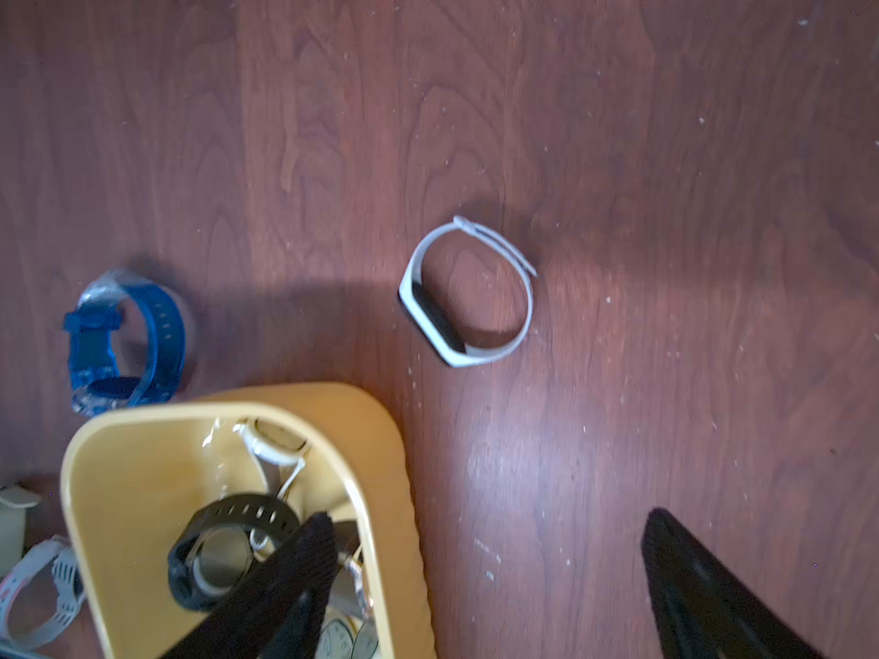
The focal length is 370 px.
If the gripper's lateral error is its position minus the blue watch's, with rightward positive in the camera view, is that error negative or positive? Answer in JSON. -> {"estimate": "positive"}
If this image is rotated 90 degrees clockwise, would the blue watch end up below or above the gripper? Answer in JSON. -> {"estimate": "above"}
